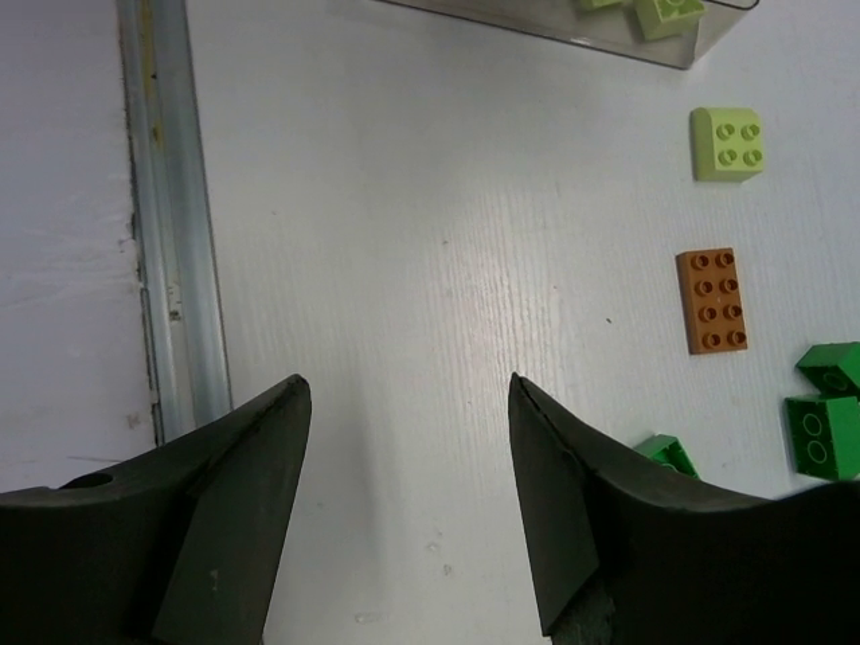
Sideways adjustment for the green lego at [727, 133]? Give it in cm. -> 18.5 to the right
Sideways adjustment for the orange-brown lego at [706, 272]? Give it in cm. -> 17.4 to the right
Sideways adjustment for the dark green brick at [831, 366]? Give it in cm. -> 24.0 to the right
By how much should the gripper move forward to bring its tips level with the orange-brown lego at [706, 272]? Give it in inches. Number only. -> 5.9
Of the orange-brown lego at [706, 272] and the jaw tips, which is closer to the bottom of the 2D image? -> The jaw tips
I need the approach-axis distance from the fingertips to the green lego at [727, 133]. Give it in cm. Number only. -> 21.1
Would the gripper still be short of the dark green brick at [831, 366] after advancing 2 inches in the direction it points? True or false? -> True
